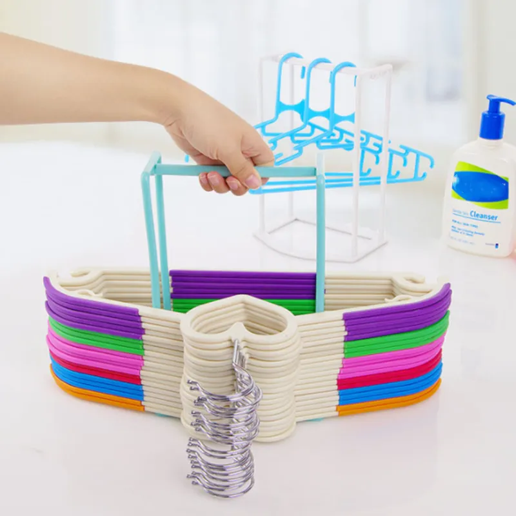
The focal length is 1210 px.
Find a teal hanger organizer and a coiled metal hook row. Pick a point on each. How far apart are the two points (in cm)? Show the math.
Teal hanger organizer: at (195, 171), depth: about 125.4 cm
Coiled metal hook row: at (225, 435), depth: about 114.7 cm
Offset across the image: about 26.0 cm
Depth offset = 125.4 - 114.7 = 10.7 cm
Total distance = sqrt(offset across the image^2 + depth offset^2) = sqrt(26.0^2 + 10.7^2) = 28.1 cm
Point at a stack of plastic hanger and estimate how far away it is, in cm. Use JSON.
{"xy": [322, 350], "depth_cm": 123.3}
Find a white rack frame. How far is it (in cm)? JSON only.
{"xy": [351, 226], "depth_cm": 181.6}
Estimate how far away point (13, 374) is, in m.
1.361
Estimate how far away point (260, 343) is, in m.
1.184
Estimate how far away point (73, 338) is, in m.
1.272
